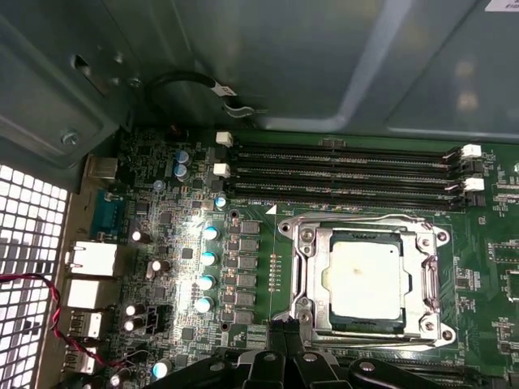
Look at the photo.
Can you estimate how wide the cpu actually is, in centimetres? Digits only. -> 4.4
